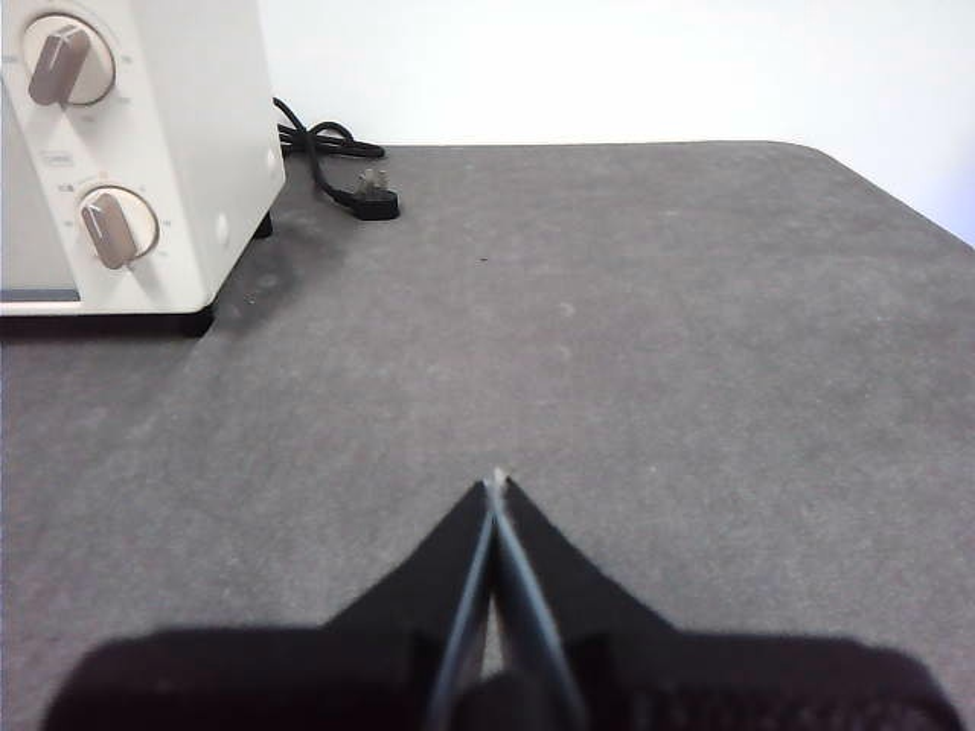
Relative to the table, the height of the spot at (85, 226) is 8.0 centimeters.
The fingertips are 11.7 centimeters off the table.
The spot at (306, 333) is 0.0 centimeters above the table.
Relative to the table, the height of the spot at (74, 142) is 11.8 centimeters.
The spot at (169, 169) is 10.4 centimeters above the table.
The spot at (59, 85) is 14.6 centimeters above the table.
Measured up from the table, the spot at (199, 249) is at 5.8 centimeters.
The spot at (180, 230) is 7.3 centimeters above the table.
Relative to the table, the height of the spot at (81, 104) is 13.5 centimeters.
